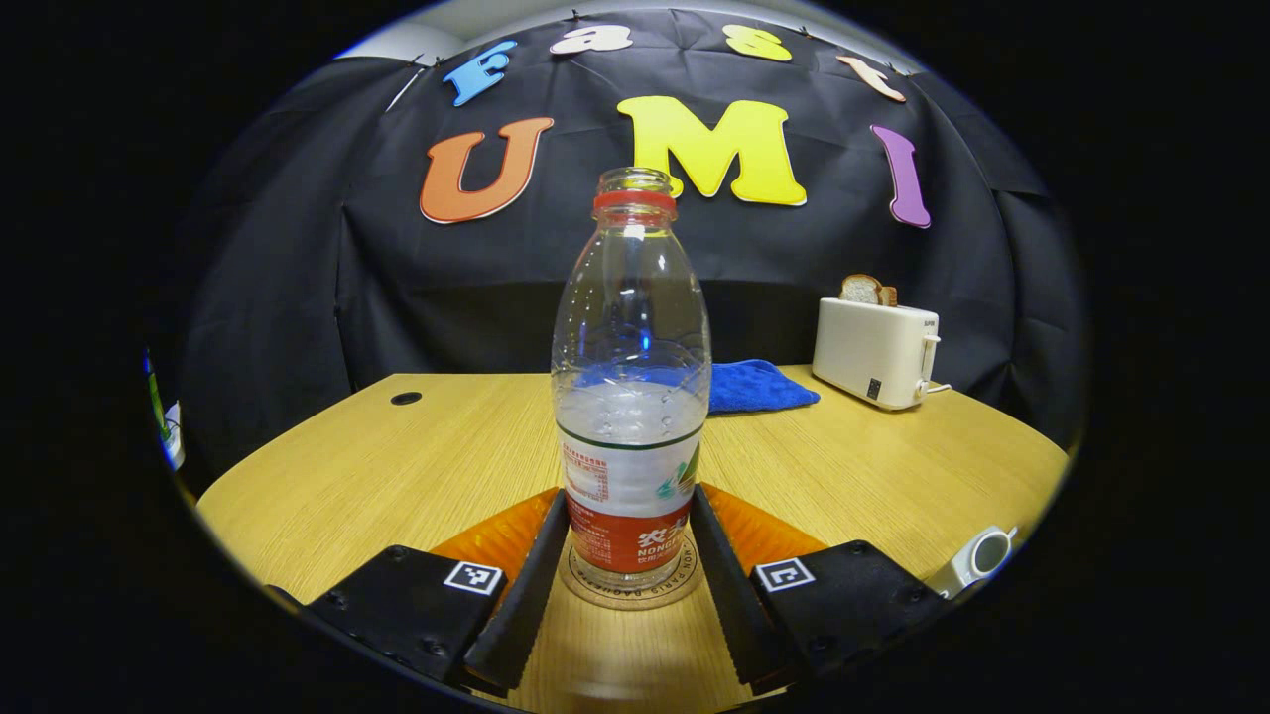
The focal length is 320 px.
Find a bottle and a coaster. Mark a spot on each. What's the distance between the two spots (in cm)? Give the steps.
Bottle: pixel (632, 323), depth ≈ 9.4 cm
Coaster: pixel (646, 598), depth ≈ 11.8 cm
Gap in the image plane ≈ 14.8 cm
Depth gap = 11.8 − 9.4 = 2.4 cm
Distance = √(gap in the image plane² + depth gap²) = √(14.8² + 2.4²) = 15.0 cm
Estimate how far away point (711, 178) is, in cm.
42.2
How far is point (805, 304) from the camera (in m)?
0.471
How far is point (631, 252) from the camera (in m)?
0.096
